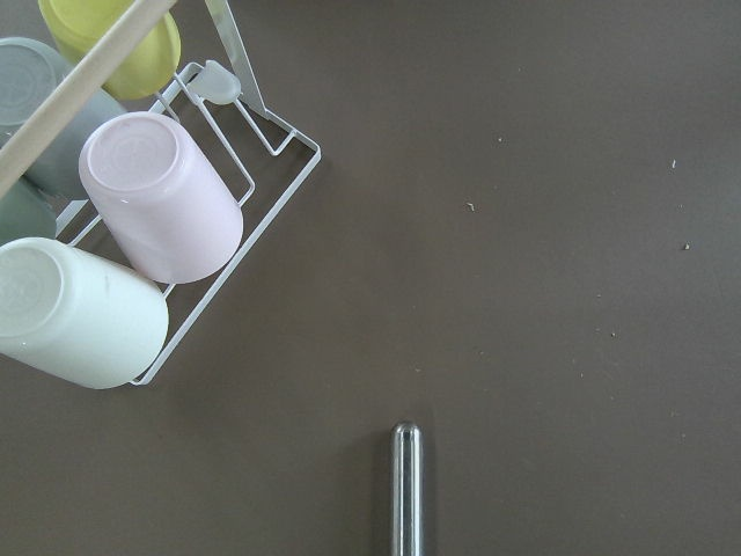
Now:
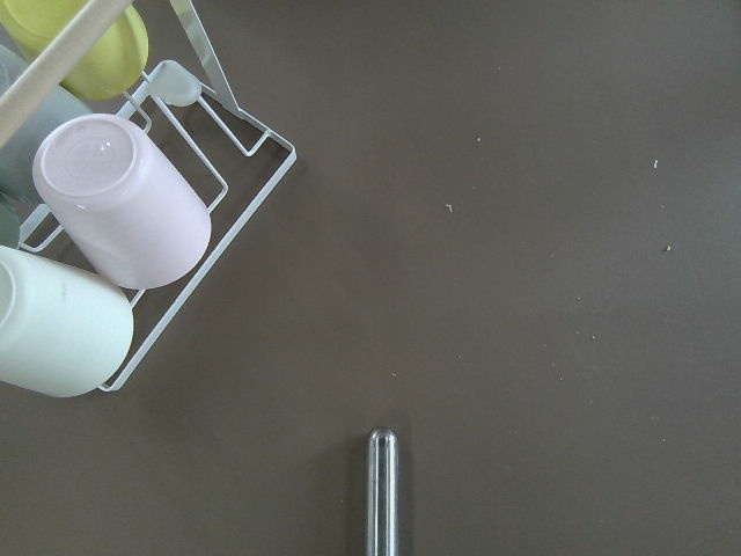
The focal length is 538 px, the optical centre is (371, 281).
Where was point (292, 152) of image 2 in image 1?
[317, 151]
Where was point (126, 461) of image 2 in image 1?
[155, 453]
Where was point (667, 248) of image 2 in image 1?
[686, 247]
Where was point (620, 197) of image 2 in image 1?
[639, 197]
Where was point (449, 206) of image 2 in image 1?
[471, 205]
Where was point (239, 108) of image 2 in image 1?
[265, 108]
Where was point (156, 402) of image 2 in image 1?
[185, 396]
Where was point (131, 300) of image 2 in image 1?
[163, 295]
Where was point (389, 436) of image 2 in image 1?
[414, 429]
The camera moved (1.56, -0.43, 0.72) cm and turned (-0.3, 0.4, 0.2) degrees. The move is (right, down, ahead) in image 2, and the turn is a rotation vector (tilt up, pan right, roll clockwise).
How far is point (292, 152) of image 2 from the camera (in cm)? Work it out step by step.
In image 1: (317, 151)
Lens distortion: small
With the camera's turn undone = (317, 151) rotated by (0.3, -0.4, -0.2) degrees = (313, 148)
Shift in x = 313 − 292 = 21 px
Pixels from centre = 313 − 371 = -58 px
Depth = (focal length × move right − pixels from centre × move ahead) ÷ shift = (538 × 1.56 − (-58) × 0.72) ÷ 21 = (839.28 − (-41.76)) ÷ 21 = 881.04 ÷ 21 = 42.0 cm
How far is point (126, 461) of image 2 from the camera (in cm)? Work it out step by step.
In image 1: (155, 453)
Lens distortion: small
With the camera's turn undone = (155, 453) rotated by (0.3, -0.4, -0.2) degrees = (152, 451)
Shift in x = 152 − 126 = 26 px
Pixels from centre = 152 − 371 = -219 px
Depth = (focal length × move right − pixels from centre × move ahead) ÷ shift = (538 × 1.56 − (-219) × 0.72) ÷ 26 = (839.28 − (-157.68)) ÷ 26 = 996.96 ÷ 26 = 38.3 cm
